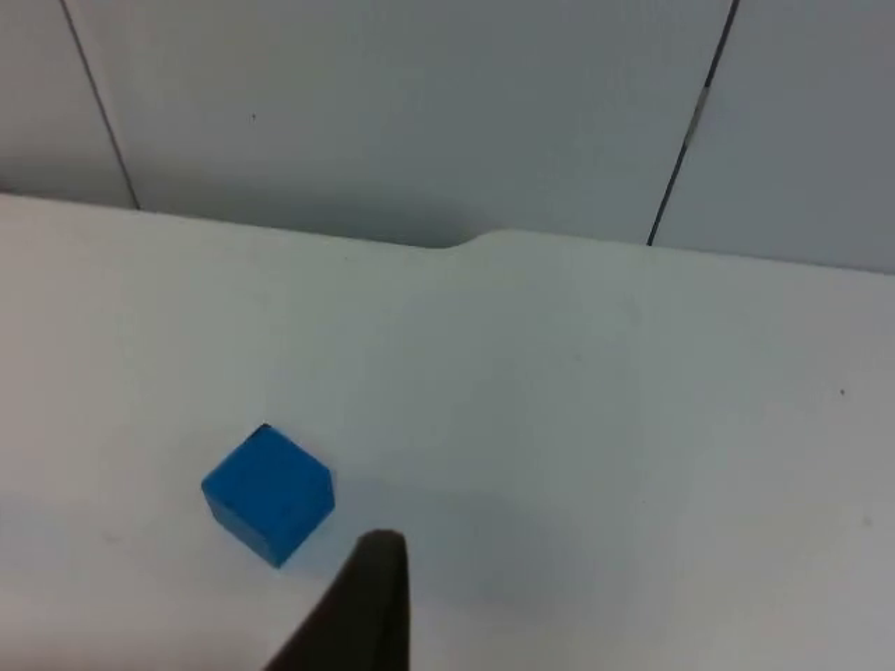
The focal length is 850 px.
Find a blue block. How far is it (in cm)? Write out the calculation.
Pixel: (269, 492)
Edges: (230, 455), (311, 530)
Apparent span = sqrt((311 - 230)^2 + (530 - 455)^2) = 110 px
True span ≈ 6.4 cm
Distance from the camera = focal length * true span / apparent span = 850 * 6.4 / 110 = 49.5 cm
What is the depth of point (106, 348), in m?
0.578
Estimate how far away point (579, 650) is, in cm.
46.9
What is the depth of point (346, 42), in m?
0.530
